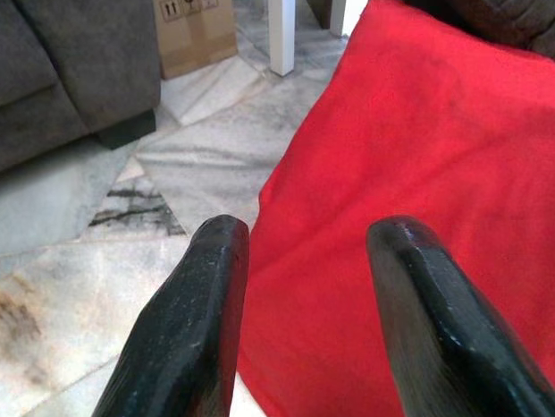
Input: Compute the depth of pixel x=79, y=381 in camera coordinates. Reply in plain English.
Output: The estimated depth of pixel x=79, y=381 from the camera is 0.540 m.
Input: How much distance lies between pixel x=400, y=385 and pixel x=38, y=237, point to point? Reply in plain English.
Output: Measured in 3D, the distance from pixel x=400, y=385 to pixel x=38, y=237 is 0.753 m.
Input: Not the pixel distance, the real one: how far is pixel x=268, y=370 from pixel x=270, y=237? Reply in plain English.
Output: As the crow flies, pixel x=268, y=370 to pixel x=270, y=237 is 0.171 m.
